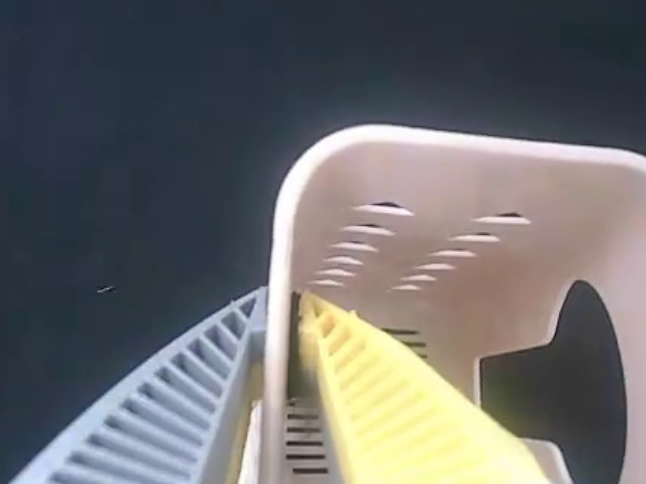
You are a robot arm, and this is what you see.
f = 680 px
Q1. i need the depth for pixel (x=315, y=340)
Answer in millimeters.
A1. 113 mm.

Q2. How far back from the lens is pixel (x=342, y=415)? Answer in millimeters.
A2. 94 mm.

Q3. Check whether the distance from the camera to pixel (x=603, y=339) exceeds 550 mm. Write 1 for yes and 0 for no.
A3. 0

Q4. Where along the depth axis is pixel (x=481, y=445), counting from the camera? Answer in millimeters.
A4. 86 mm.

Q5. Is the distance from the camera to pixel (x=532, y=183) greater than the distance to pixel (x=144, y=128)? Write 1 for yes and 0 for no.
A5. 0

